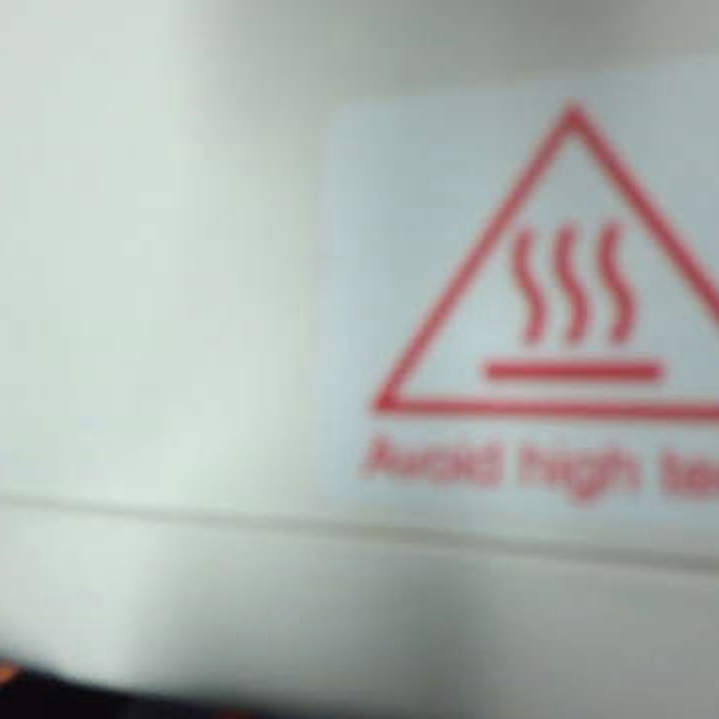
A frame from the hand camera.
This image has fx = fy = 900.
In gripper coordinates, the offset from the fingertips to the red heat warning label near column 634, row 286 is 0.02 m right, 0.06 m up and 0.06 m back.
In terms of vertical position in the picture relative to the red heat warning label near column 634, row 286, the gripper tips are further down.
